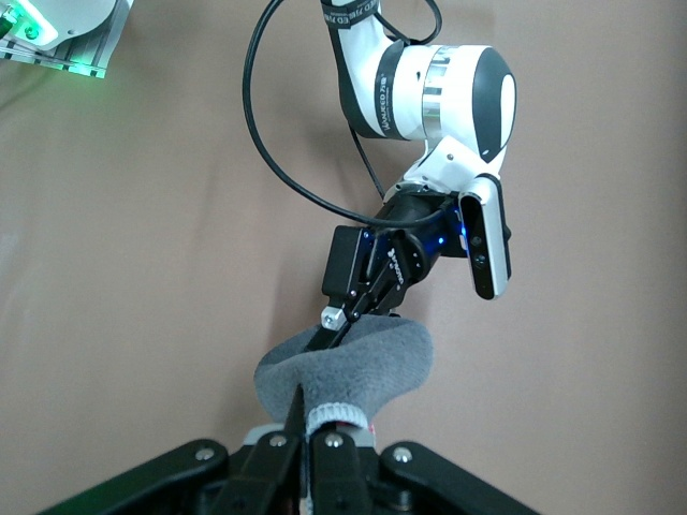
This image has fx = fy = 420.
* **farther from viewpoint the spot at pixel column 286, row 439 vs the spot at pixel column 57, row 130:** The spot at pixel column 57, row 130.
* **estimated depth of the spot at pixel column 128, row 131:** 560 millimeters.
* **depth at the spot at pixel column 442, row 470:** 103 millimeters.
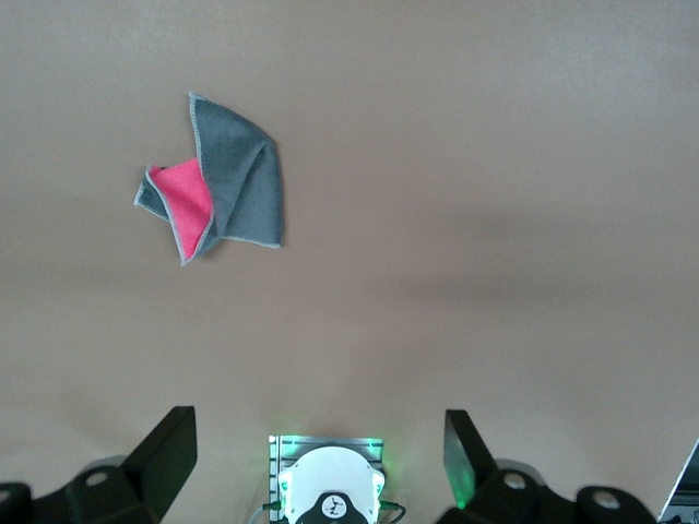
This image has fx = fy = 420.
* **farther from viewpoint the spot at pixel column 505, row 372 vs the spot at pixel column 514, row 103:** The spot at pixel column 505, row 372.
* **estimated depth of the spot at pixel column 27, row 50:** 495 millimeters.
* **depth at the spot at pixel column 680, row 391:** 712 millimeters.
